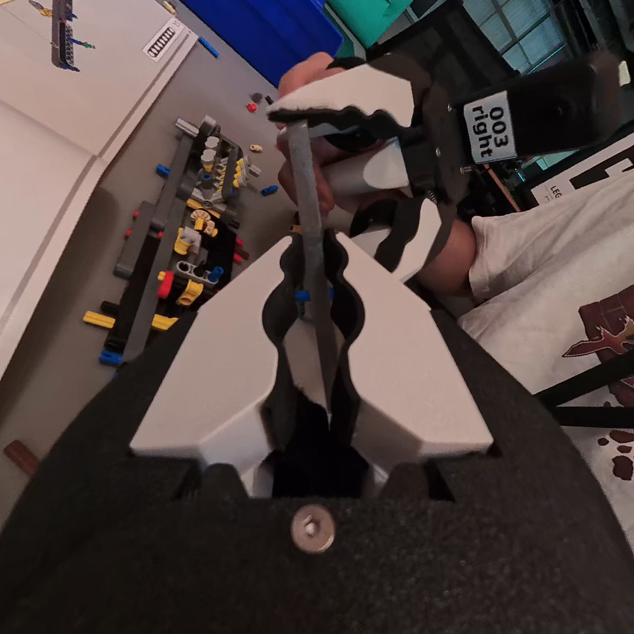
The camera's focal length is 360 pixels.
Pick the farther one: the open instruction booklet at pixel x=6, y=83 or the long dark grey beam at pixel x=310, y=194.
=> The open instruction booklet
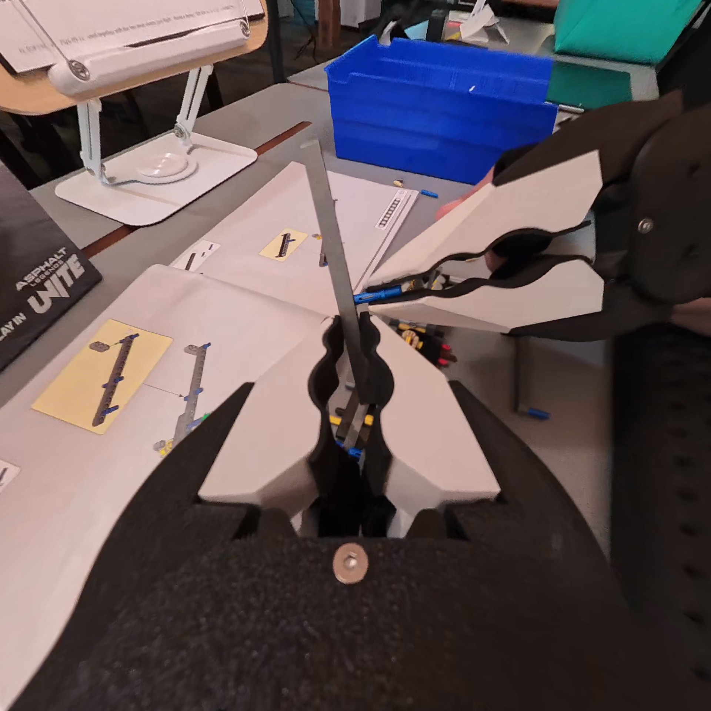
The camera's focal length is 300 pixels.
Pick the farther one: the surface at x=527, y=342 or the white stand at pixel x=154, y=181.
=> The white stand at pixel x=154, y=181
